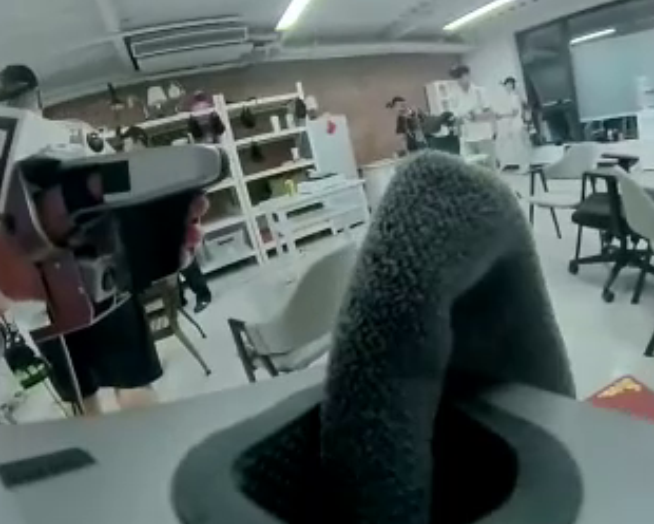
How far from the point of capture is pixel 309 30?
3.886 metres

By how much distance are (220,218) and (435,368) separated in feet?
13.028

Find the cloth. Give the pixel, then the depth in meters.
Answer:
(422,296), 0.067 meters

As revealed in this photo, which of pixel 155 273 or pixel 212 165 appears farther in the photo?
pixel 155 273

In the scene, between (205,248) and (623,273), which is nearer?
(623,273)

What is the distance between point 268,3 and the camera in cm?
289.2

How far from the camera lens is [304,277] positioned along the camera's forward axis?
0.933 meters

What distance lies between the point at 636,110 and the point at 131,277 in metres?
5.691

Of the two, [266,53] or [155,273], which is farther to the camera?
[266,53]

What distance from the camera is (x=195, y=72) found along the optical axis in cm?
363.8

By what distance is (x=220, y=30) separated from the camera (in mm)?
2971

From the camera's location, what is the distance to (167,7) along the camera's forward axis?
2493 millimetres

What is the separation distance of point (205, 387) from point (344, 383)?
2065 mm

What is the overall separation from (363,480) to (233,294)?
10.493 ft

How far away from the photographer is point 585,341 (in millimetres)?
1189

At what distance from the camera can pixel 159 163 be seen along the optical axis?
0.178 metres

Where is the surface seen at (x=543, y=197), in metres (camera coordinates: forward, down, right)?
(1.923, -0.431, 1.550)

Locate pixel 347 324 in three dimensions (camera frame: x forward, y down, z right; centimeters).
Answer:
(7.4, 1.5, 0.4)
